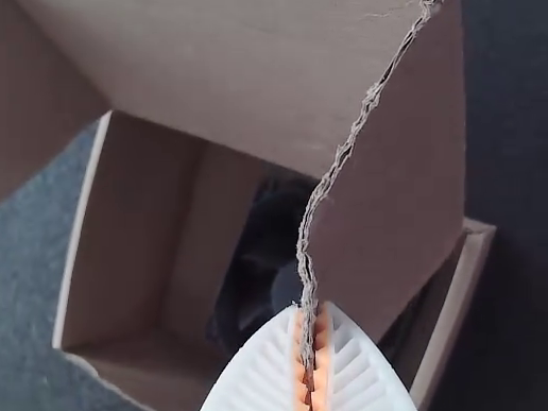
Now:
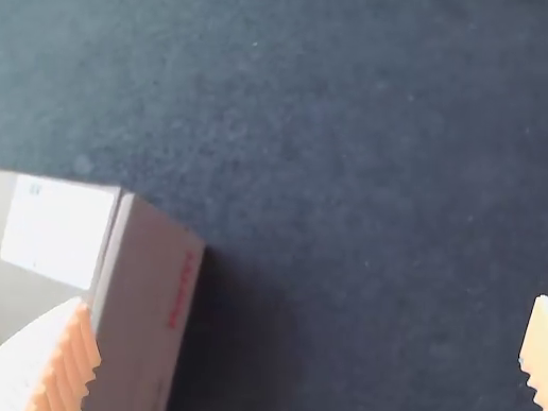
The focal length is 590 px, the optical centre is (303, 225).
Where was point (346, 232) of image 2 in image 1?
out of view
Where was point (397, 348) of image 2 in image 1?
out of view
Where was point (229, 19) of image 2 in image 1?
out of view
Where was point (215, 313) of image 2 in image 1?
[493, 328]
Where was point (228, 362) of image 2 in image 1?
[497, 383]
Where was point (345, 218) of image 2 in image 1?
out of view
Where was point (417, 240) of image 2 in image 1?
out of view
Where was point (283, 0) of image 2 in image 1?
out of view
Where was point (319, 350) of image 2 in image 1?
out of view
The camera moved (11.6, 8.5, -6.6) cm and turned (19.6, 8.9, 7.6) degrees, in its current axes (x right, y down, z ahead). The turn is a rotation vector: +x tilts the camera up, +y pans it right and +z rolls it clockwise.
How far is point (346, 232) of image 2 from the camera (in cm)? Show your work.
Same point in image 1: out of view, so can't triangulate
Depth ≈ 32.0 cm
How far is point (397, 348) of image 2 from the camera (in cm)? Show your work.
Same point in image 1: out of view, so can't triangulate
Depth ≈ 29.4 cm
